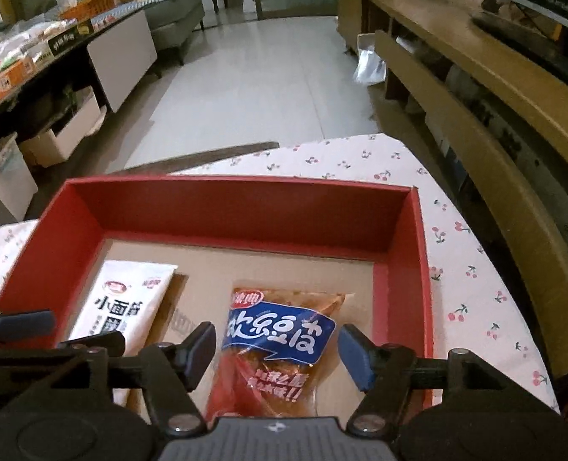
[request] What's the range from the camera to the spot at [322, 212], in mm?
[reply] approx. 214 mm
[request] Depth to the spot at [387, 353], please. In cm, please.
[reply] approx. 9.4 cm
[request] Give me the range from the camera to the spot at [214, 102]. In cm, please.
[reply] approx. 104.6 cm
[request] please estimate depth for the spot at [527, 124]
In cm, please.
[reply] approx. 26.2 cm
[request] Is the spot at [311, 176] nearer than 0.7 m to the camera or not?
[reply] yes
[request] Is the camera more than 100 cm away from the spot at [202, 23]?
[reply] yes
